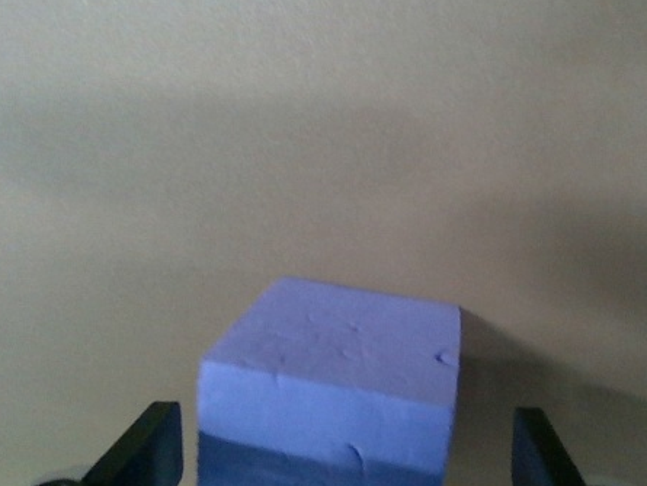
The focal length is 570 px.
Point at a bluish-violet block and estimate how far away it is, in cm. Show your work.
Location: (329, 386)
Edge pixels: (199, 416), (450, 434)
Apparent size = sqrt((450 - 199)**2 + (434 - 416)**2) = 252 px
Real size ~ 5.8 cm
Depth = focal length * real size / apparent size = 570 * 5.8 / 252 = 13.1 cm
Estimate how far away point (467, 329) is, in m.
0.176
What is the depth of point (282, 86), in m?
0.168
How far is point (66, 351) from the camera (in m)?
0.204
